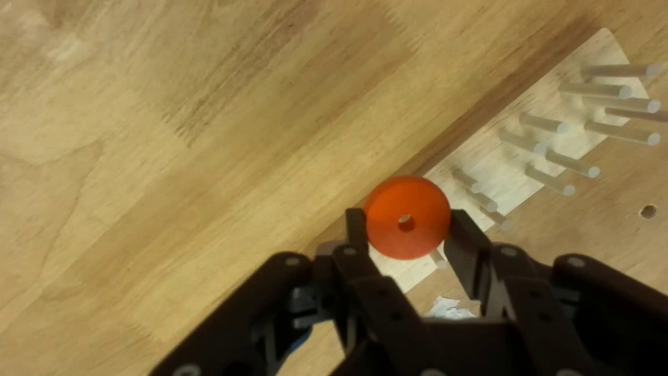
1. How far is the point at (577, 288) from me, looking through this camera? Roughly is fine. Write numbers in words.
Eleven centimetres
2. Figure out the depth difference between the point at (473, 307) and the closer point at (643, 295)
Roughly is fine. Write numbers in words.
Sixteen centimetres
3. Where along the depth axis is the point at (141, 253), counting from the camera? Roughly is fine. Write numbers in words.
Twenty-four centimetres
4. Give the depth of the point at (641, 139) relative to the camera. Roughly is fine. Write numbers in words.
Twenty centimetres
